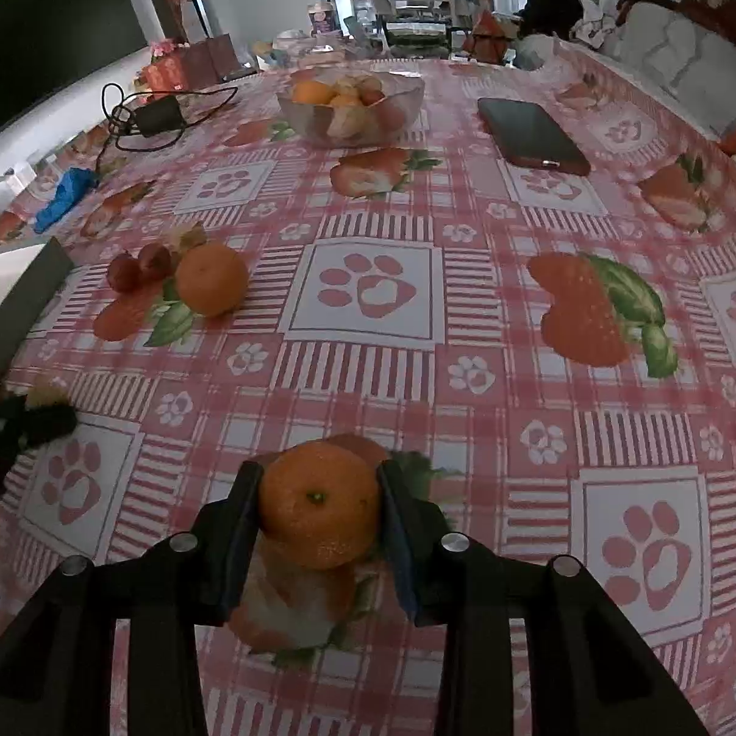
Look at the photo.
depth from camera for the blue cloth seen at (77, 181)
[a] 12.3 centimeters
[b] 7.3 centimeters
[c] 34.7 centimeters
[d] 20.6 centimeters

[c] 34.7 centimeters

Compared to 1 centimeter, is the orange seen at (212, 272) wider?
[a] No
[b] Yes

[b] Yes

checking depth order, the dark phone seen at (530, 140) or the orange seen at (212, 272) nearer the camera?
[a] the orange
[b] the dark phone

[a] the orange

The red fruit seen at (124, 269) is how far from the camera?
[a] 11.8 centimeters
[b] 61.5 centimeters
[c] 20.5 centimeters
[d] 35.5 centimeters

[c] 20.5 centimeters

